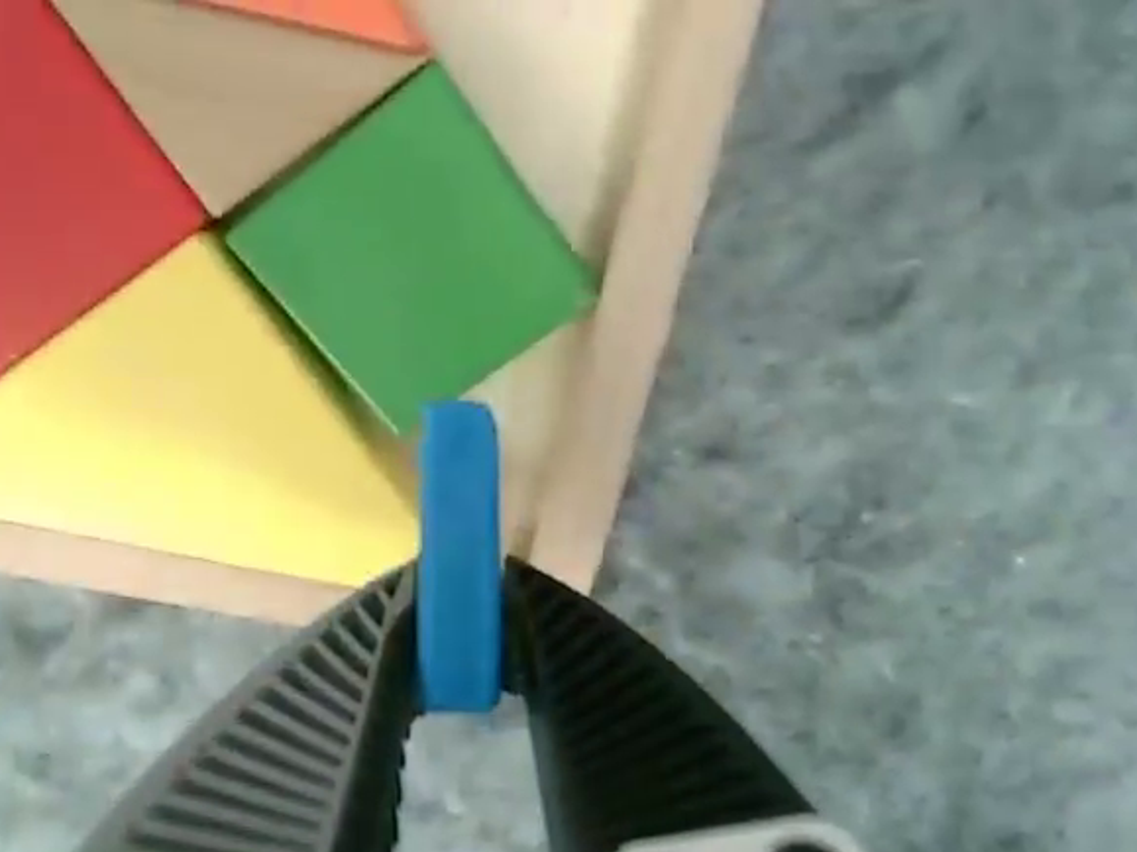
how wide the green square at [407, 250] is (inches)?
1.4 in
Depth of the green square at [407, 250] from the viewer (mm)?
120 mm
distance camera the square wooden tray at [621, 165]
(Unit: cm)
11.9 cm
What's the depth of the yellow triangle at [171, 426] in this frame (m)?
0.132 m
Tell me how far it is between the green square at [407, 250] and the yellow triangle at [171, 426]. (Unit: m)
0.045 m
